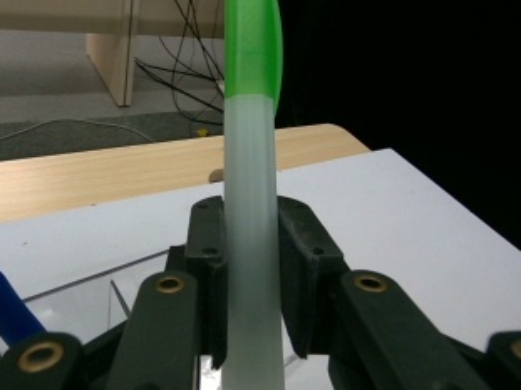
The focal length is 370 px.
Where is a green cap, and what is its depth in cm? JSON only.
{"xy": [252, 51], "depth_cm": 9.8}
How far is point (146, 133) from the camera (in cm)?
157.6
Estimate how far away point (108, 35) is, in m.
1.610
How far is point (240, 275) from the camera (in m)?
0.087
